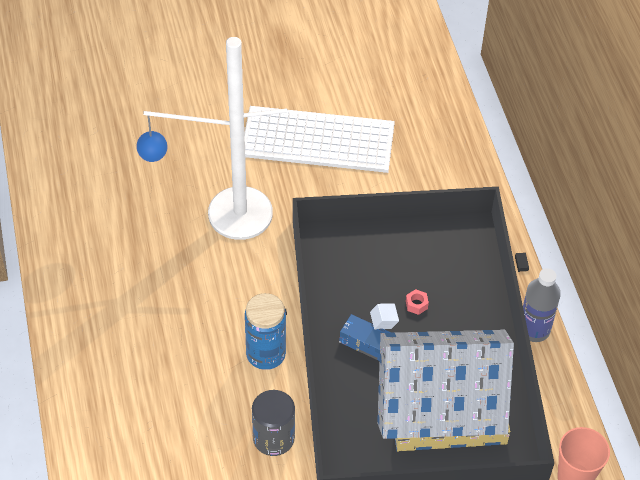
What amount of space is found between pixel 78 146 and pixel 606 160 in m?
1.14

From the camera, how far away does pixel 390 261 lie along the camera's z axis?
2.80 m

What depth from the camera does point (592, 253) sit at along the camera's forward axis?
338.7 cm

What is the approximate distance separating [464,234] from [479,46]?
1305 mm

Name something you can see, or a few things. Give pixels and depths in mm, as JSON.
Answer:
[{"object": "nut", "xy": [417, 307], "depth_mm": 2717}, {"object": "bottle", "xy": [541, 305], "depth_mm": 2607}]

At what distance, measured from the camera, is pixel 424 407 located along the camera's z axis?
2458mm

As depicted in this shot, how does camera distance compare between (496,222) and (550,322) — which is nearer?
(550,322)

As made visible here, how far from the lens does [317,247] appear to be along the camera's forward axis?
9.251 feet

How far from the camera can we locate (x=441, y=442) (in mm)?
2547

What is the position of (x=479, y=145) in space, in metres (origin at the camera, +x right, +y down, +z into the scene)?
(0.326, -0.193, 2.984)

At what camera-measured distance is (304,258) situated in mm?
2804

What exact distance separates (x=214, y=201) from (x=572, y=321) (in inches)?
41.87

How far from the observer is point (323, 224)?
9.360 feet

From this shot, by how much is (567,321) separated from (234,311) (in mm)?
1076

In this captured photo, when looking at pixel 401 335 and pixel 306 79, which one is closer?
pixel 401 335

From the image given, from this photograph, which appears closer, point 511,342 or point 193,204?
point 511,342

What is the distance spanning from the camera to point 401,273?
9.145 feet

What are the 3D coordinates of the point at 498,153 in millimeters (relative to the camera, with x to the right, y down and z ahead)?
(465, -226, 3803)
